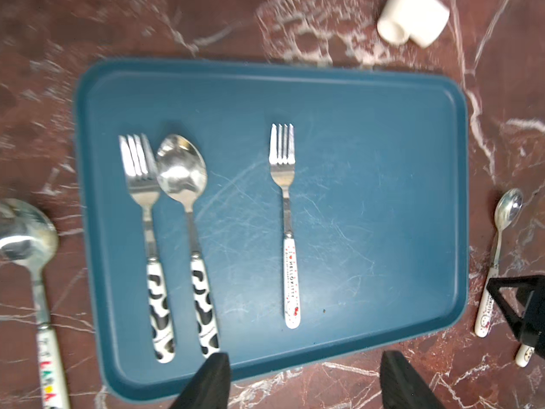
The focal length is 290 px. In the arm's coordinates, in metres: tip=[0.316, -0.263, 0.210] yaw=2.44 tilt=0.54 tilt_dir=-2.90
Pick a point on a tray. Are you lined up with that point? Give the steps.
Tray: pixel (380, 185)
Going straight down, the gripper lands at: (238, 248)
Offset right in the image ≈ 0.150 m
Offset up in the image ≈ 0.055 m
Image right, in the arm's axes = (cos(yaw), sin(yaw)) = (cos(2.44), sin(2.44)) = (-0.764, 0.645)
Image up, in the arm's axes = (-sin(yaw), cos(yaw)) = (-0.645, -0.764)
Move = offset right × image right + offset up × image up = 0.150 × (-0.764, 0.645) + 0.055 × (-0.645, -0.764) = (-0.150, 0.055) m
New position = tip + move = (0.316, -0.263) + (-0.150, 0.055) = (0.166, -0.208) m
Distance to move = √((-0.150)² + 0.055²) = 0.160 m
Lined up (within 0.02 m)? 0.160 ≥ 0.02, so no
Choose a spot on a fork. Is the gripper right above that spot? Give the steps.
Fork: pixel (137, 154)
Going straight down, the gripper lands at: (238, 248)
Offset right in the image ≈ -0.081 m
Offset up in the image ≈ 0.078 m
Image right, in the arm's axes = (cos(yaw), sin(yaw)) = (cos(2.44), sin(2.44)) = (-0.764, 0.645)
Image up, in the arm's axes = (-sin(yaw), cos(yaw)) = (-0.645, -0.764)
Move = offset right × image right + offset up × image up = -0.081 × (-0.764, 0.645) + 0.078 × (-0.645, -0.764) = (0.012, -0.112) m
New position = tip + move = (0.316, -0.263) + (0.012, -0.112) = (0.328, -0.375) m
Distance to move = √(0.012² + (-0.112)²) = 0.113 m
Lined up (within 0.02 m)? 0.113 ≥ 0.02, so no
